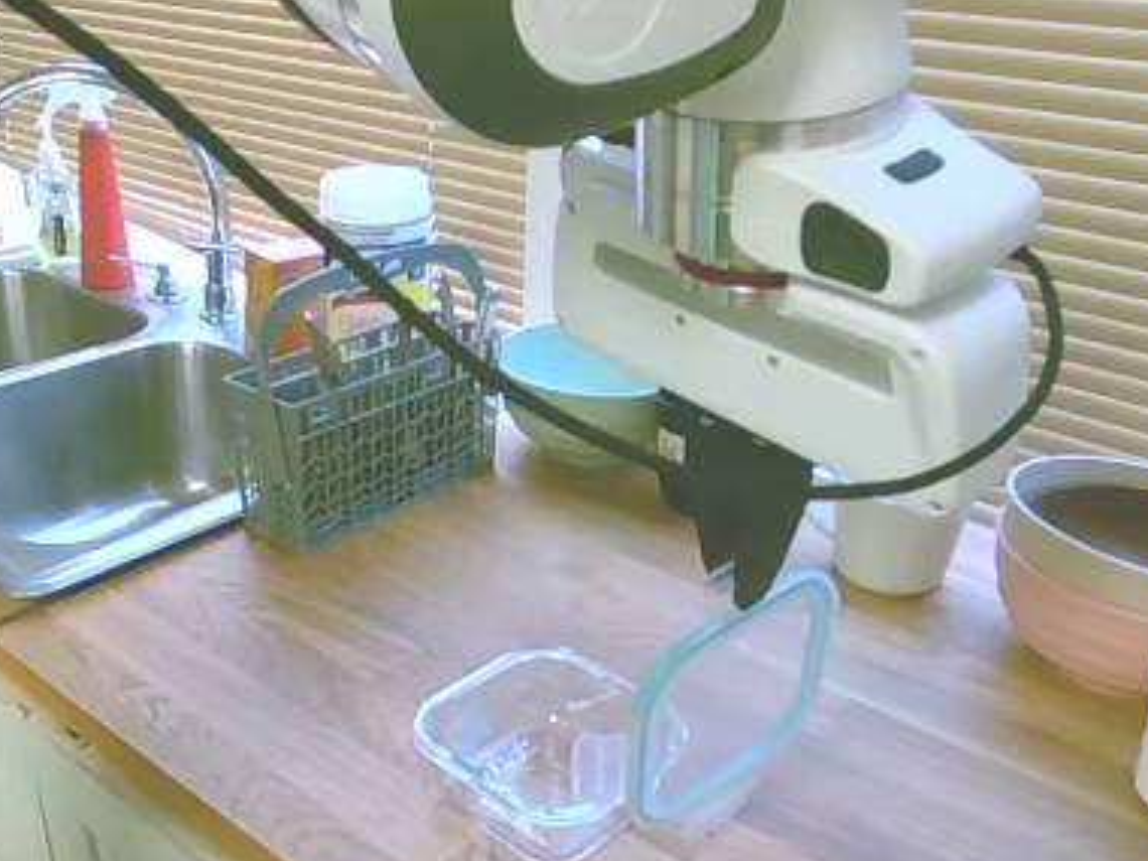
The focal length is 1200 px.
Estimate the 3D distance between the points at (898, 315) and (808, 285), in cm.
3.2
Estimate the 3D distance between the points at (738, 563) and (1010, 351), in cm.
15.9
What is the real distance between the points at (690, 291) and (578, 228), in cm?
5.9
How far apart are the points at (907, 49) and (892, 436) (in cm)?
11.9
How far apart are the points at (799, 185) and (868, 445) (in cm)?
9.5
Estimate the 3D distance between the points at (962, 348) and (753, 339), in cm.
8.5
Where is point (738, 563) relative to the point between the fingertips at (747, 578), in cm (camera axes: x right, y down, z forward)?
-0.8, -0.7, -1.7
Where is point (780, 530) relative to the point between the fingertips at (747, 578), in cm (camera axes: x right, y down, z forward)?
0.7, -2.0, -3.0
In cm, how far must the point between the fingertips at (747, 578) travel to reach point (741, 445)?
7.6
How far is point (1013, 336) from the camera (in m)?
0.37
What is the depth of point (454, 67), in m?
0.31
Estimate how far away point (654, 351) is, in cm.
47.3
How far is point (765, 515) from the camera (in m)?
0.47
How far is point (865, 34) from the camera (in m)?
0.35
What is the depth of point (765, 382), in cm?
43.1
